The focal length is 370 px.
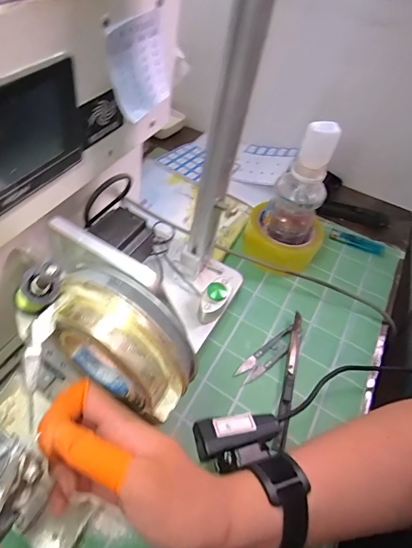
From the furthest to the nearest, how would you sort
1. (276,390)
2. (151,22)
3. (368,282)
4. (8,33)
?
1. (368,282)
2. (276,390)
3. (151,22)
4. (8,33)

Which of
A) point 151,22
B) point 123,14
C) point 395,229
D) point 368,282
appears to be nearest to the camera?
point 123,14

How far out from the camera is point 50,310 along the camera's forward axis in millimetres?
255

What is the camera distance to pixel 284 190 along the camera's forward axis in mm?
478

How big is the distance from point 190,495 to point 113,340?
10.5 centimetres

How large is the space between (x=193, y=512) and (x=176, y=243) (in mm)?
338

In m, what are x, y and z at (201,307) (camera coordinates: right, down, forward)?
(-0.011, 0.035, 0.444)

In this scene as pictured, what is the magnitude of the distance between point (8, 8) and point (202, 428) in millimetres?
336

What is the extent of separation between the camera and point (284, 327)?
19.34 inches

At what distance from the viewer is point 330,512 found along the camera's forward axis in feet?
1.021

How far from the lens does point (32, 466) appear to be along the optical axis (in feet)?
0.765

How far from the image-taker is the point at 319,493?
12.15 inches

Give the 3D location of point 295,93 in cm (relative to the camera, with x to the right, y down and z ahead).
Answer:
(14.8, -31.8, 64.3)

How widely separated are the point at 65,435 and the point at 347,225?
1.713 feet

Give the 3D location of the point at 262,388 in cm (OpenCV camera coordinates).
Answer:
(5.5, 12.1, 44.6)

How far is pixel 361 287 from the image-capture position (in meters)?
0.551

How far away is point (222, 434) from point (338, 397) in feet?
0.558

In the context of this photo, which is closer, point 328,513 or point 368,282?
point 328,513

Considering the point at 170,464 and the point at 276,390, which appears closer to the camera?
the point at 170,464

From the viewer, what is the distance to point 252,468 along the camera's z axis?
30.3cm

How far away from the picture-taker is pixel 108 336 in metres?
0.237

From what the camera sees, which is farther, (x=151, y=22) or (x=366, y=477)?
(x=366, y=477)

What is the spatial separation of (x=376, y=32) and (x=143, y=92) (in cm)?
38.8
